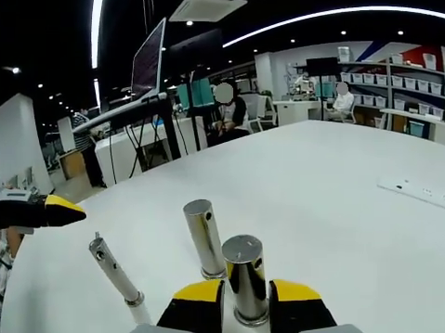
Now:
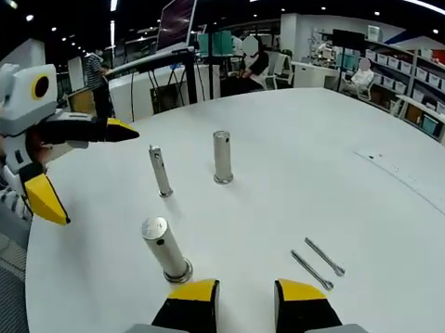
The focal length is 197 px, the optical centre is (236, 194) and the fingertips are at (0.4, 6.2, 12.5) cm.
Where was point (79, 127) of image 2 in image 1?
[18, 209]
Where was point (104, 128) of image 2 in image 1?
[43, 210]
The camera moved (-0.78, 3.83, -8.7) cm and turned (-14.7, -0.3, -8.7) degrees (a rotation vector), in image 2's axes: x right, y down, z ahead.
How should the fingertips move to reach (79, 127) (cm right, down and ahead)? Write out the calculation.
In image 1: (18, 209)
Lens distortion: too large to triangulate
Depth by eye ≈ 16.9 cm
Right of the camera ≈ -18.7 cm
Down from the camera ≈ -8.0 cm
From the fingertips = (right, down, depth) - fingertips = (-18.7, -8.0, 16.9) - (0.4, 6.2, 12.5) = (-19.1, -14.2, 4.4) cm
Between the fingers? no
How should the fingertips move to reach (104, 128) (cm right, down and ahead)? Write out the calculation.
In image 1: (43, 210)
Lens distortion: too large to triangulate
Depth by eye ≈ 19.0 cm
Right of the camera ≈ -16.0 cm
Down from the camera ≈ -8.0 cm
From the fingertips = (right, down, depth) - fingertips = (-16.0, -8.0, 19.0) - (0.4, 6.2, 12.5) = (-16.4, -14.2, 6.5) cm
Between the fingers? no
